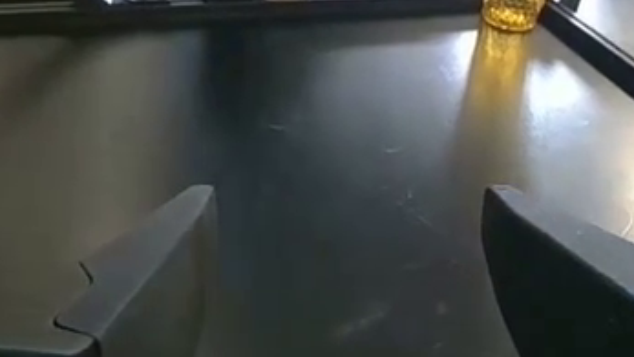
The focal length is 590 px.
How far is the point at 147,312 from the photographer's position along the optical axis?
7.0cm

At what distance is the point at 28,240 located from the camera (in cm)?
35.8

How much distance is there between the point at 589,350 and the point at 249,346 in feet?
0.84

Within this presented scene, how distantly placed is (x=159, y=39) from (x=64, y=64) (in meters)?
0.10

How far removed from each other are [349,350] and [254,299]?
0.06 meters

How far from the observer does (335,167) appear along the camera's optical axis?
1.434ft

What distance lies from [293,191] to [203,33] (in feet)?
0.84

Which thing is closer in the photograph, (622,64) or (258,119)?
(258,119)

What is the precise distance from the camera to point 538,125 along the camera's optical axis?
50.5 cm

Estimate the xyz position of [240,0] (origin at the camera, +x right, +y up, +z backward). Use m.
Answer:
(-0.081, 0.186, -0.608)

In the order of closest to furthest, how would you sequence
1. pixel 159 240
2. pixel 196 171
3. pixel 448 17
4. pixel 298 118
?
1. pixel 159 240
2. pixel 196 171
3. pixel 298 118
4. pixel 448 17

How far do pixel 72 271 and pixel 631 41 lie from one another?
280.7 centimetres

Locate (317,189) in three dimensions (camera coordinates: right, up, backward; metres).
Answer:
(0.000, -0.007, -0.417)

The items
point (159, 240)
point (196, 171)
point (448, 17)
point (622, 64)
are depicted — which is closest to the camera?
point (159, 240)

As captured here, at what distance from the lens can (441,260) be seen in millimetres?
374

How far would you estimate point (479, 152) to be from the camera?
0.47 metres

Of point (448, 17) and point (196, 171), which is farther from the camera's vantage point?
point (448, 17)

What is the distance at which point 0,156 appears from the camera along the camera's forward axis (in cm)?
41.6

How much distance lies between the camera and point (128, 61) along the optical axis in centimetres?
53.5

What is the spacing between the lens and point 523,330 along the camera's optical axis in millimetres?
95

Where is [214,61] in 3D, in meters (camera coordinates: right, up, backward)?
(-0.096, 0.110, -0.548)

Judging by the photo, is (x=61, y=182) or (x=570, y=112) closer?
(x=61, y=182)

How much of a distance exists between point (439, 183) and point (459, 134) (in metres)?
0.07
